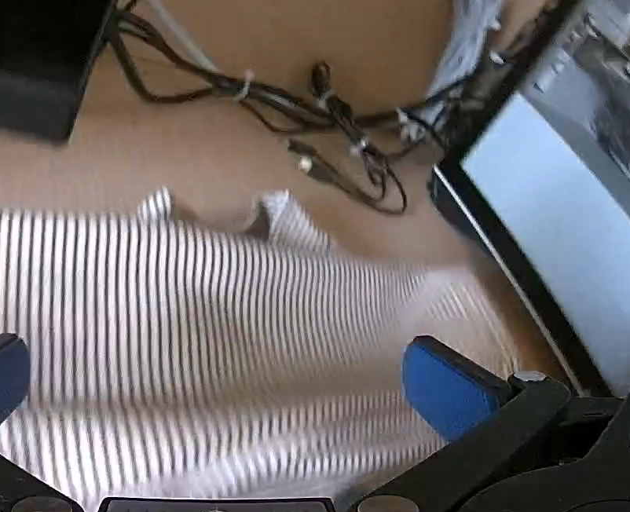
Of the two, the spot at (x=455, y=328) and the spot at (x=532, y=47), the farther is the spot at (x=532, y=47).
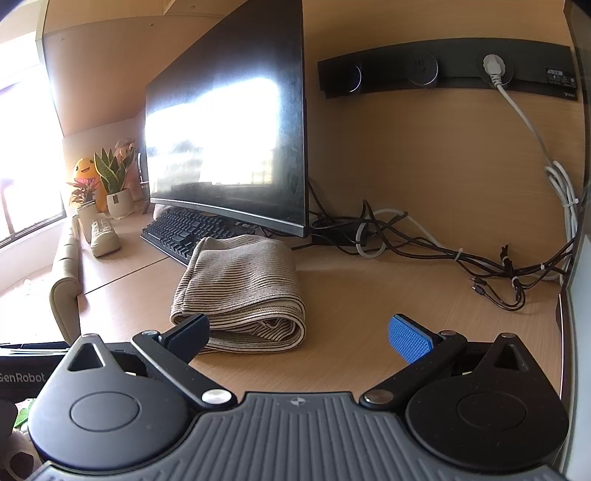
Of the two, the spot at (x=406, y=150) and the spot at (x=302, y=161), the farther is the spot at (x=406, y=150).
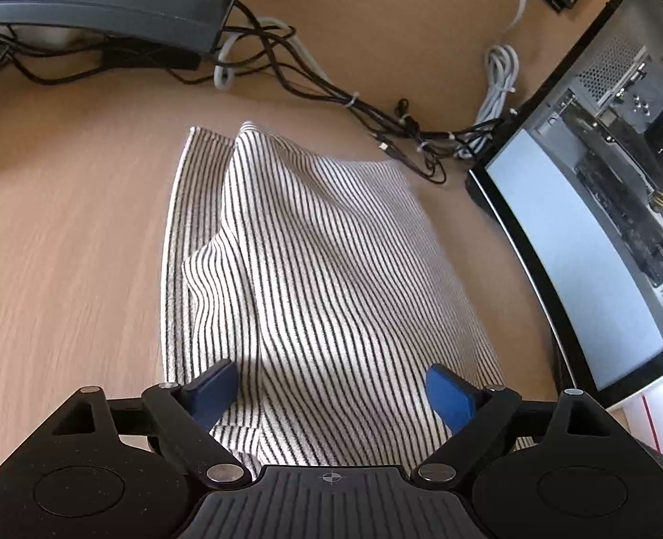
Of the two, the spot at (x=491, y=229) and the spot at (x=125, y=263), the farther is the spot at (x=491, y=229).
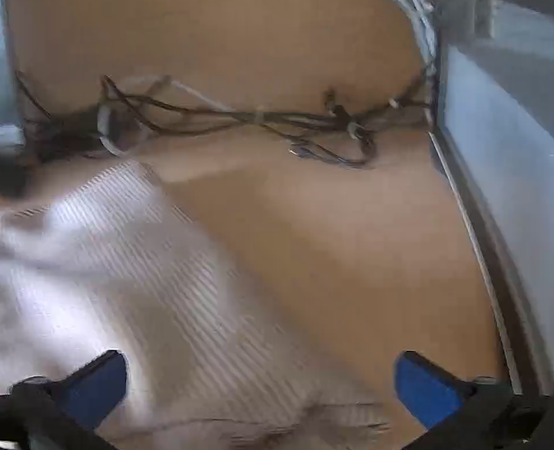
Of the two, the spot at (x=291, y=391) and the spot at (x=386, y=134), the farther is the spot at (x=386, y=134).
